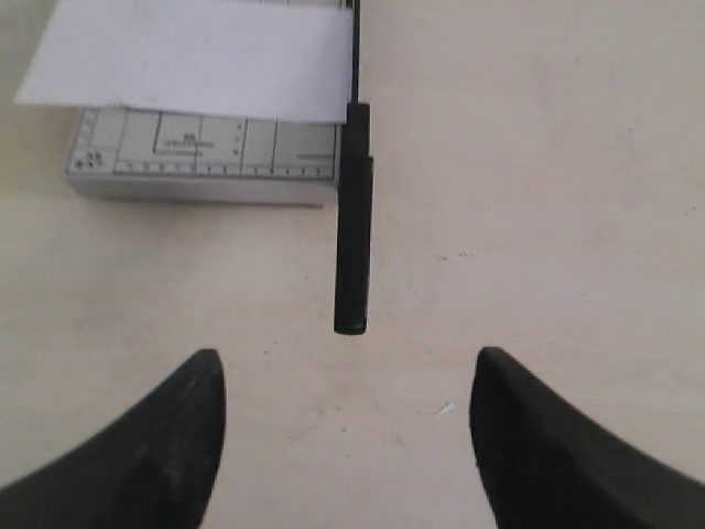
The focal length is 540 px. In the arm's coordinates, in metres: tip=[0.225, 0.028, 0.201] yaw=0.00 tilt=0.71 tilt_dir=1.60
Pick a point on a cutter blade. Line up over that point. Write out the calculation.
Cutter blade: pixel (353, 237)
Going straight down, the gripper lands at: (348, 419)
Offset right in the image ≈ 0.001 m
Offset up in the image ≈ 0.091 m
Image right, in the arm's axes = (cos(yaw), sin(yaw)) = (cos(0.00), sin(0.00)) = (1.000, 0.000)
Image up, in the arm's axes = (-sin(yaw), cos(yaw)) = (0.000, 1.000)
Move = offset right * image right + offset up * image up = 0.001 * (1.000, 0.000) + 0.091 * (0.000, 1.000) = (0.001, 0.091) m
Target = tip + move = (0.225, 0.028) + (0.001, 0.091) = (0.226, 0.119) m
Length of the move = sqrt(0.001^2 + 0.091^2) = 0.091 m
Lined up before moving (within 0.02 m)? 0.091 >= 0.02, so no
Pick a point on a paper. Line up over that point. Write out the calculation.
Paper: pixel (187, 61)
Going straight down, the gripper lands at: (348, 419)
Offset right in the image ≈ -0.119 m
Offset up in the image ≈ 0.242 m
Image right, in the arm's axes = (cos(yaw), sin(yaw)) = (cos(0.00), sin(0.00)) = (1.000, 0.000)
Image up, in the arm's axes = (-sin(yaw), cos(yaw)) = (0.000, 1.000)
Move = offset right * image right + offset up * image up = -0.119 * (1.000, 0.000) + 0.242 * (0.000, 1.000) = (-0.119, 0.242) m
Target = tip + move = (0.225, 0.028) + (-0.119, 0.242) = (0.106, 0.270) m
Length of the move = sqrt((-0.119)^2 + 0.242^2) = 0.270 m
Lined up before moving (within 0.02 m)? 0.270 >= 0.02, so no
